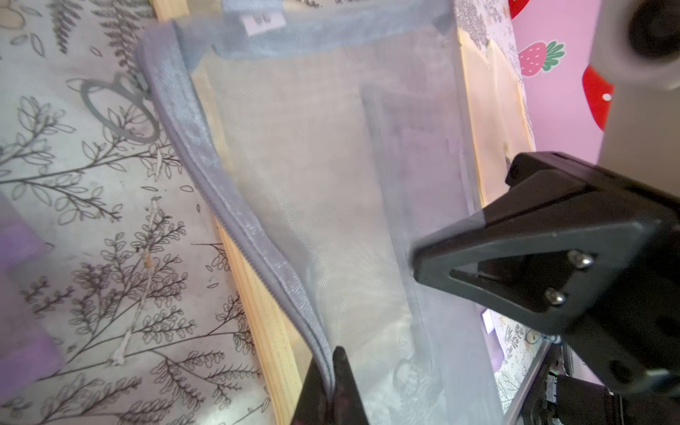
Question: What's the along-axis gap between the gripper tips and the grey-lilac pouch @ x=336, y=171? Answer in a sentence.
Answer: Measured along the approach axis, the fingertips are short of the grey-lilac pouch @ x=336, y=171 by 8.3 centimetres.

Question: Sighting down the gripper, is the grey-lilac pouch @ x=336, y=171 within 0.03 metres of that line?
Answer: Nope.

